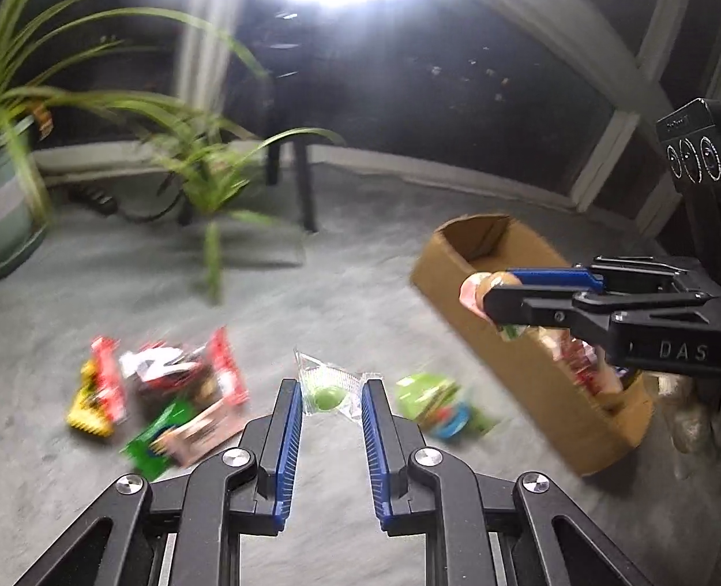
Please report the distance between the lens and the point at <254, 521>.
65 mm
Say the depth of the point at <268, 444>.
85 mm
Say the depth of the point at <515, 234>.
400 mm
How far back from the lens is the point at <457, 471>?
74 mm
